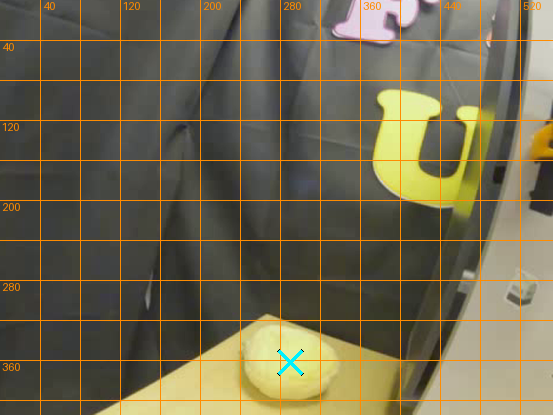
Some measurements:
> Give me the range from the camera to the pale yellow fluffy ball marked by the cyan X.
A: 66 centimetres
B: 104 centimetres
A: 66 centimetres
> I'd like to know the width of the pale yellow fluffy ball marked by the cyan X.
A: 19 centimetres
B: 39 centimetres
A: 19 centimetres
